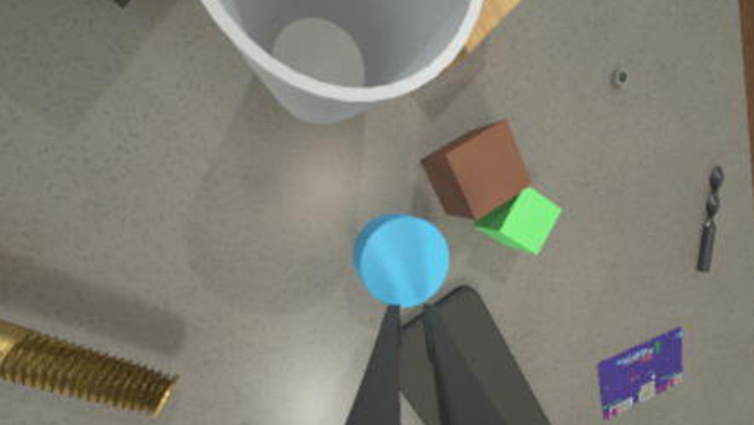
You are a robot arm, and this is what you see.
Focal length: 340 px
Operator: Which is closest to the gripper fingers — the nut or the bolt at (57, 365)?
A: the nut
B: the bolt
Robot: B
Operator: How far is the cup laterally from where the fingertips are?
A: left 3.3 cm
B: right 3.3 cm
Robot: A
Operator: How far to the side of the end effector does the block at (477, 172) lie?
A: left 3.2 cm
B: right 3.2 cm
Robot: B
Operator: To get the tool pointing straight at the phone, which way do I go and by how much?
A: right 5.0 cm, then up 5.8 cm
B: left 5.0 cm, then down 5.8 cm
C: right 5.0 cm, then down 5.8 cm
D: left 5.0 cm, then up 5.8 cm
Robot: C
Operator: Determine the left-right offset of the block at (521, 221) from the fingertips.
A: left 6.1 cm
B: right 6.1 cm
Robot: B
